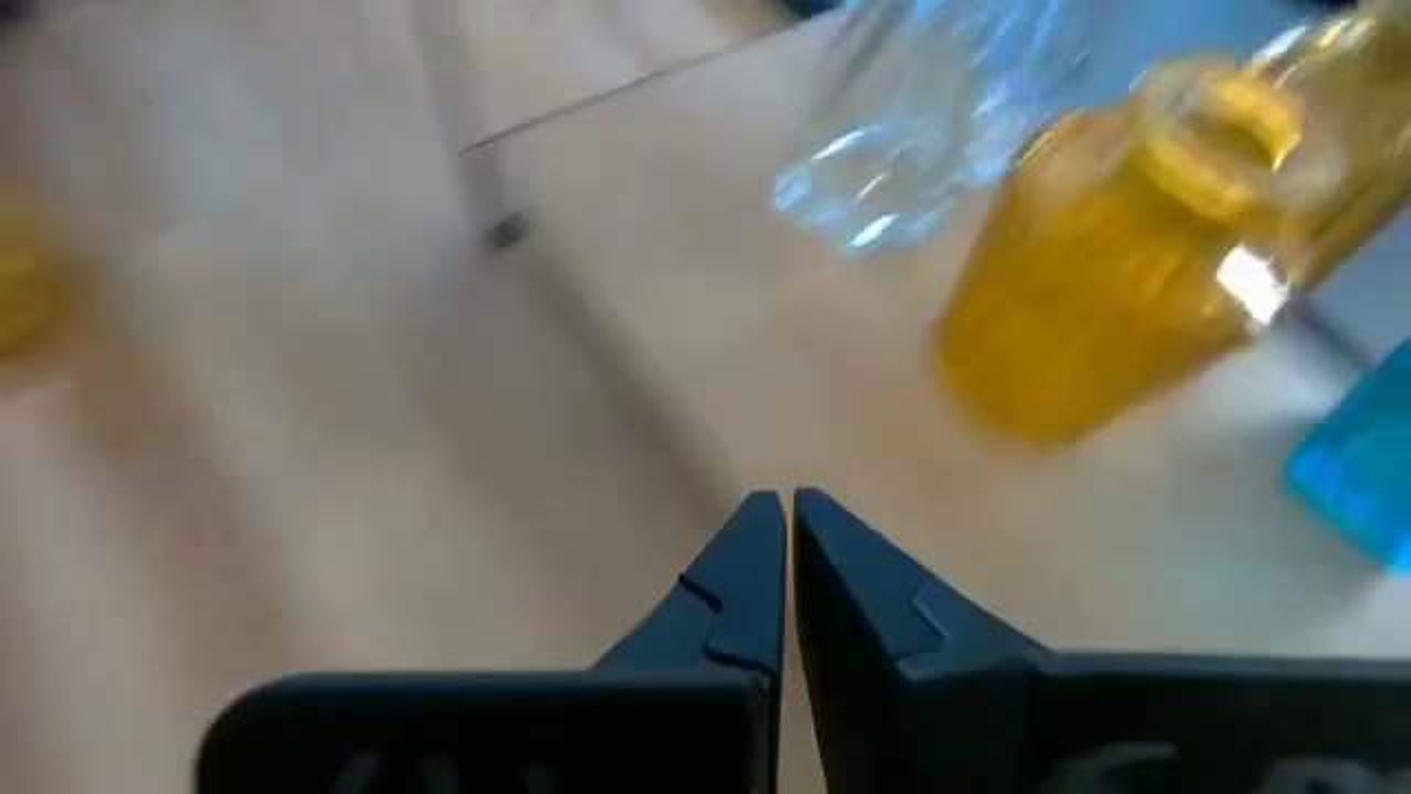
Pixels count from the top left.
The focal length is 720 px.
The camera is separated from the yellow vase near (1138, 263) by 6.1 inches.
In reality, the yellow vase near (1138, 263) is 2.6 inches wide.
